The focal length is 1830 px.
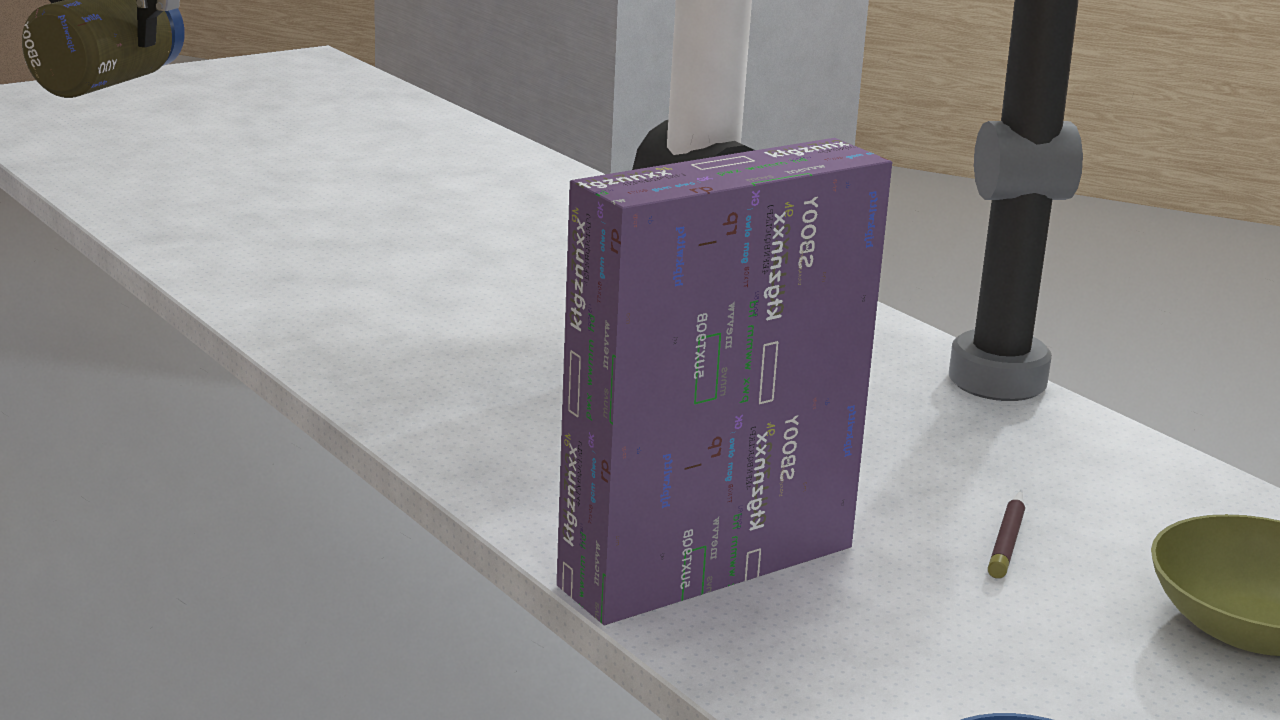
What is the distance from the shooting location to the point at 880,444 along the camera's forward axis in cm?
145.4

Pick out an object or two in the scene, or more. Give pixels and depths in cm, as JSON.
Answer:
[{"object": "jar", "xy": [95, 45], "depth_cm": 117.3}]

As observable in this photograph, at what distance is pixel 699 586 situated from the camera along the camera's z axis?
1.224m

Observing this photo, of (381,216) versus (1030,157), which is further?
(381,216)

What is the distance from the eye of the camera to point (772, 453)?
121.8 cm

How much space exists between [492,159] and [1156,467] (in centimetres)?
92.6

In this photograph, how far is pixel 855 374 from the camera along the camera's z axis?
1.236 m

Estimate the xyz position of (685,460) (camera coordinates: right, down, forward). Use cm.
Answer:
(2.9, 6.4, 117.5)

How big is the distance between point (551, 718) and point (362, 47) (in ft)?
9.432

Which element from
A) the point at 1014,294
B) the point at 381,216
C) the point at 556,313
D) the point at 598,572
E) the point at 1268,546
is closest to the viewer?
the point at 598,572

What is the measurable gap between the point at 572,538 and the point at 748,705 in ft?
0.552

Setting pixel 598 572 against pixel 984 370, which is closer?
pixel 598 572

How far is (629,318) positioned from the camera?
3.629 feet

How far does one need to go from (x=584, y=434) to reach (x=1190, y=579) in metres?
0.434

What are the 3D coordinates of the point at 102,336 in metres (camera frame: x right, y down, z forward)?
(-0.928, -0.041, 3.167)

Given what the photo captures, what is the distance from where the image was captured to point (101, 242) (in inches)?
70.50

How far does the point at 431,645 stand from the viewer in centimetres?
231.9

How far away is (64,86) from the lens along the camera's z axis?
1186 mm
